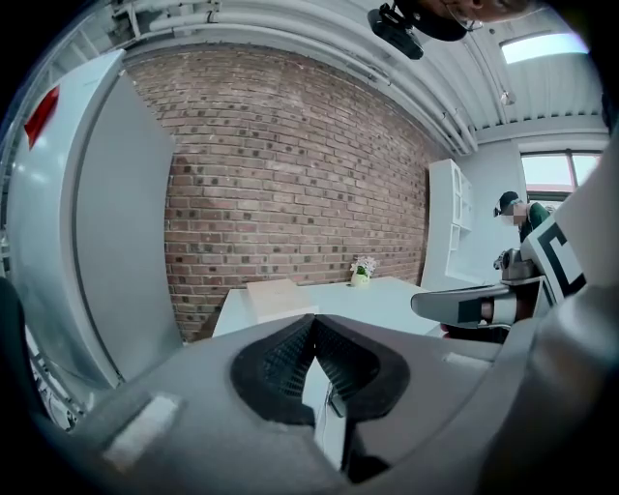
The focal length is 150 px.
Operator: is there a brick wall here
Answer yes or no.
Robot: yes
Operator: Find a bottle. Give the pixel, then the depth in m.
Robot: not in this picture
